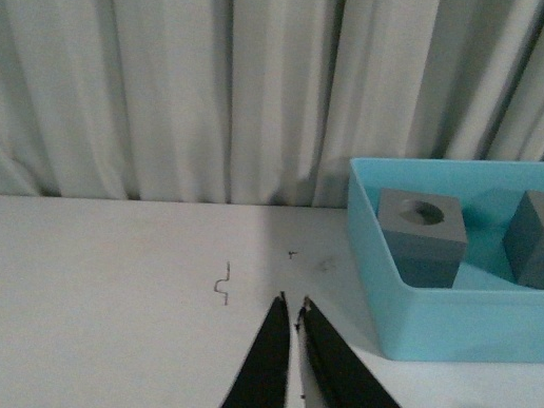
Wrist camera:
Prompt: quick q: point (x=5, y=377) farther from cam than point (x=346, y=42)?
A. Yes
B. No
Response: B. No

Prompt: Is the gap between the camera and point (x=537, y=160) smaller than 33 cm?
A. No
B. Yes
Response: A. No

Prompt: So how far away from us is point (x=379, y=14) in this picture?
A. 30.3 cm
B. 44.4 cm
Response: B. 44.4 cm

